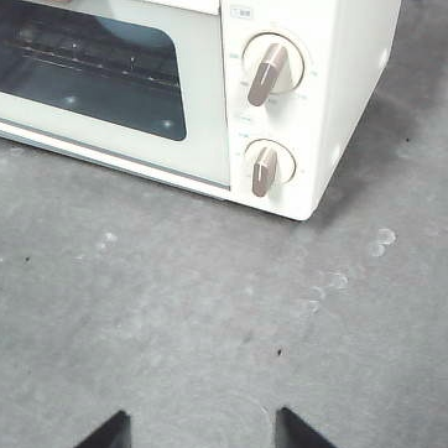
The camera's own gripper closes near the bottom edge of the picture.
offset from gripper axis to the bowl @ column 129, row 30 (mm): left 45, then up 100
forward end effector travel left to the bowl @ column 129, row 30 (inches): 11
